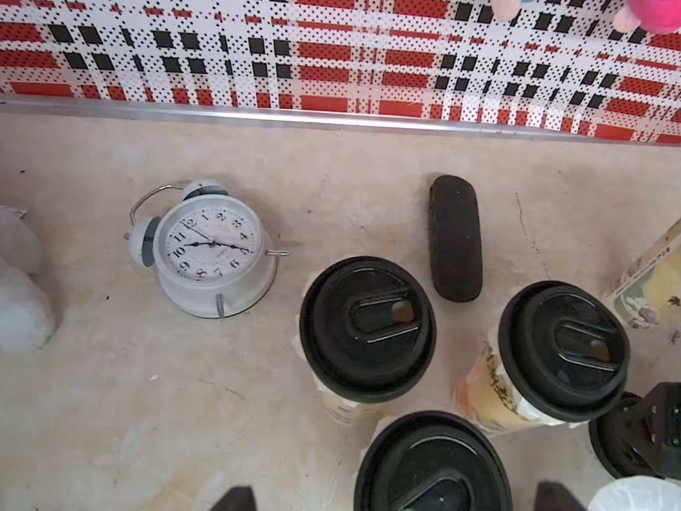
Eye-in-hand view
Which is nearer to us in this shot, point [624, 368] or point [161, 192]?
Point [624, 368]
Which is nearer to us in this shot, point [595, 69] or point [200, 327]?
Point [200, 327]
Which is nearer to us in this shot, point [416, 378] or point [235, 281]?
Point [416, 378]
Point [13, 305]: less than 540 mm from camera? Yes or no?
Yes
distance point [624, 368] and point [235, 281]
329 mm
